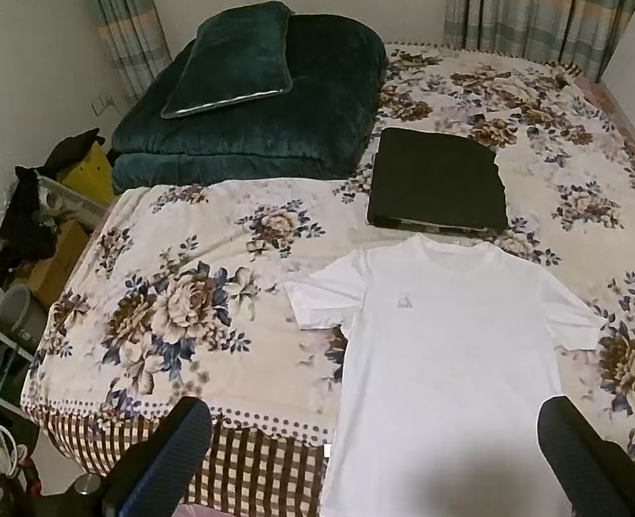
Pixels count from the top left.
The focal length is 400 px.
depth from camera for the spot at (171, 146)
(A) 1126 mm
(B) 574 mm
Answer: (A) 1126 mm
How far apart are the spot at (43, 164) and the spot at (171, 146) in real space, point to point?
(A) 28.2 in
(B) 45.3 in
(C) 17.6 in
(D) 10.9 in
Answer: (B) 45.3 in
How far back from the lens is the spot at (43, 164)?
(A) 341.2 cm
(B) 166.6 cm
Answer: (B) 166.6 cm
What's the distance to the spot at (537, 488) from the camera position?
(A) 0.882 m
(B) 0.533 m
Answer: (B) 0.533 m
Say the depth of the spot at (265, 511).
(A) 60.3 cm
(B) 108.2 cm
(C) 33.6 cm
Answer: (A) 60.3 cm
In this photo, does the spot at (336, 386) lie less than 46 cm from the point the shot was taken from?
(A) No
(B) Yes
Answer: (A) No
